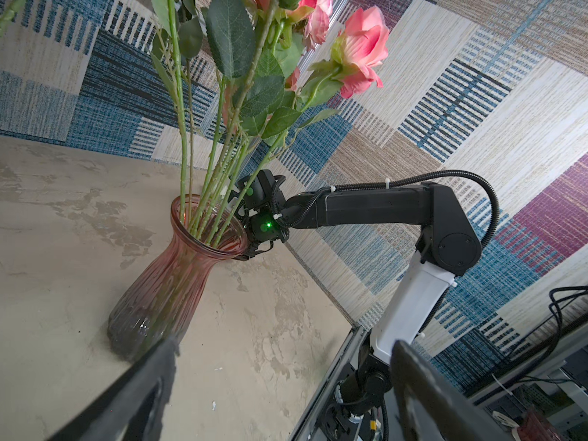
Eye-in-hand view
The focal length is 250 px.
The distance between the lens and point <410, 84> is 72.8 cm.
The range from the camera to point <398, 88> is 74.5 cm.
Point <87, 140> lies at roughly 58.4 cm from the camera.
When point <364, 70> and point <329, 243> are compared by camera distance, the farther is point <329, 243>.
